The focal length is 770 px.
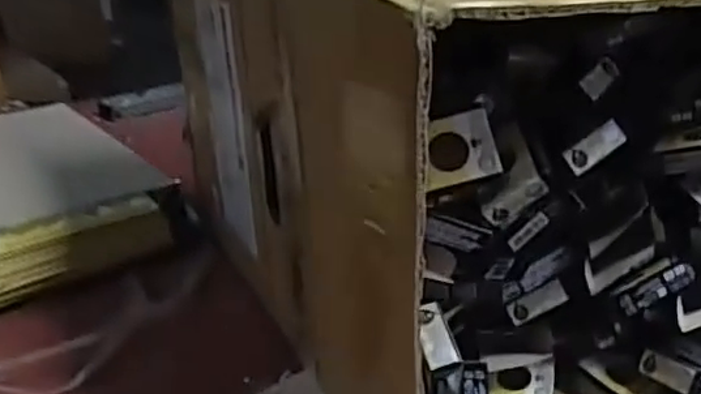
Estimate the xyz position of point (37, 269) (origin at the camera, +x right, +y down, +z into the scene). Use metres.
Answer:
(-0.254, 0.067, 0.735)

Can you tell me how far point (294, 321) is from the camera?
24.66 inches

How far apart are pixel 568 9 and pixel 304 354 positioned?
1.160ft

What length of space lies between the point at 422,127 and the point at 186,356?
0.384 metres

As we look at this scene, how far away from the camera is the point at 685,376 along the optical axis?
0.495 meters

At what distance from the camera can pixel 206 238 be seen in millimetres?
833

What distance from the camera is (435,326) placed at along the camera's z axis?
472 mm

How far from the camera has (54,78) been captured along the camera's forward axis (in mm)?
2451

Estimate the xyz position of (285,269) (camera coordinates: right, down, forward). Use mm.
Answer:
(-45, 57, 614)

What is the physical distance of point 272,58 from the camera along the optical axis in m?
0.528

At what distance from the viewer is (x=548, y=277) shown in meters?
0.534

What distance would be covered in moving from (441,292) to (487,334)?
0.343ft

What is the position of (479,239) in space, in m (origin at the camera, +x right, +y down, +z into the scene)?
(0.087, 0.028, 0.504)

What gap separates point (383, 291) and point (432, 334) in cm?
5.0

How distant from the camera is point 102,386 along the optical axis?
2.092 feet

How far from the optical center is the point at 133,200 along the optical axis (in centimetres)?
80.7
